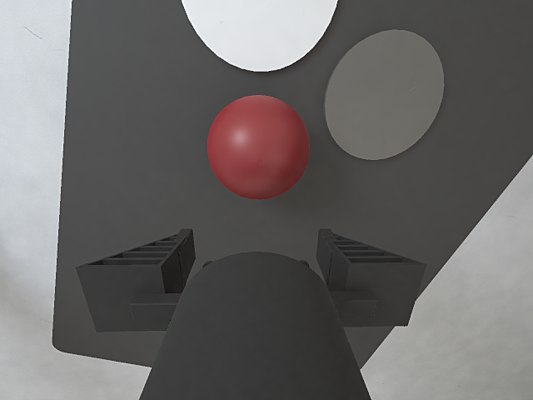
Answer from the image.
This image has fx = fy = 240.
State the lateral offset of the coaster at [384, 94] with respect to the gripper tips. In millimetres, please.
right: 96 millimetres
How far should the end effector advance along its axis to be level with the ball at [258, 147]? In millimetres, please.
around 6 millimetres
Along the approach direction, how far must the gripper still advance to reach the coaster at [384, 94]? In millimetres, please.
around 68 millimetres
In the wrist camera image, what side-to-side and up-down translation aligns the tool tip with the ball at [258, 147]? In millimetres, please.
right: 2 millimetres, up: 55 millimetres
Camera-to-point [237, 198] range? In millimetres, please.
around 209 millimetres
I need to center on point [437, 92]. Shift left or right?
right
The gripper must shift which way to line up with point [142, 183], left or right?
left
